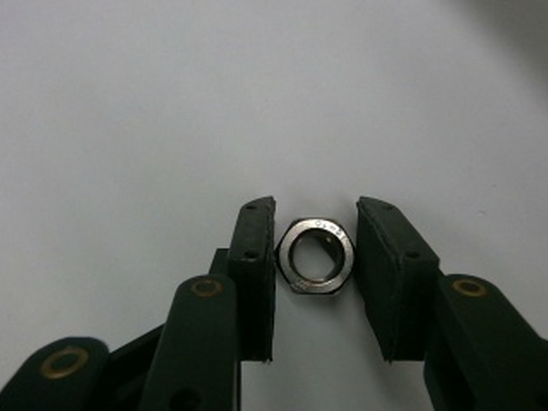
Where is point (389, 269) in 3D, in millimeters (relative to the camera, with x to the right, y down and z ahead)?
(23, 13, 72)

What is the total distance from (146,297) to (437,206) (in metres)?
0.094

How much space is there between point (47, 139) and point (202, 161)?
0.056m

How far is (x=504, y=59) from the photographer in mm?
118

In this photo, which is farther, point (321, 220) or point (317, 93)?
point (317, 93)

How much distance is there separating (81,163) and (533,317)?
0.148m

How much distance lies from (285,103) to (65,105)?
0.251ft

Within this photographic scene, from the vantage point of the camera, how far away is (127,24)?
135 millimetres

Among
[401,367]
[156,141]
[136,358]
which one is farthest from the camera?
[156,141]

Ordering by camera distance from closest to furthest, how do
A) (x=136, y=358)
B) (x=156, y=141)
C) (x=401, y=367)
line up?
(x=136, y=358) → (x=401, y=367) → (x=156, y=141)

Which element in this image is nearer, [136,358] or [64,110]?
[136,358]

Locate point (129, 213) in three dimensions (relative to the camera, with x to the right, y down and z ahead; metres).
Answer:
(-0.047, 0.002, 0.122)

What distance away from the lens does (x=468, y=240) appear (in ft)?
0.359

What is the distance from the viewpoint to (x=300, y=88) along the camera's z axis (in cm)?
12.4

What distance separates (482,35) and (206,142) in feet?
0.322

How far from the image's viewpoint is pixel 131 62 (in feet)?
0.432

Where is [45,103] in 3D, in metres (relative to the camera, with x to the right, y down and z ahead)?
(-0.080, -0.036, 0.132)

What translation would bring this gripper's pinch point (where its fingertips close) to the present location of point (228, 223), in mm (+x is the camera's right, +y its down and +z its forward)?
(-26, -1, 6)

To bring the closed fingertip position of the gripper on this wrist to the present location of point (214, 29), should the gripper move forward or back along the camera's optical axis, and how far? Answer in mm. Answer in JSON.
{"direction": "forward", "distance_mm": 19}

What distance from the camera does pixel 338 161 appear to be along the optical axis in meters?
0.118

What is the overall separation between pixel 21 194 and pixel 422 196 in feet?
0.429

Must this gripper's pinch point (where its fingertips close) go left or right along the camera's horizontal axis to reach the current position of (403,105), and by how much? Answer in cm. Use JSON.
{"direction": "right", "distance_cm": 3.0}

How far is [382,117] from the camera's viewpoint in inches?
4.69

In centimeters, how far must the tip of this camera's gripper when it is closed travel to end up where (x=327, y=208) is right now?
0.8

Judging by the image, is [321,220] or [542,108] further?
[542,108]

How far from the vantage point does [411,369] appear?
0.105 meters

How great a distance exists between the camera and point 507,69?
11.7 centimetres
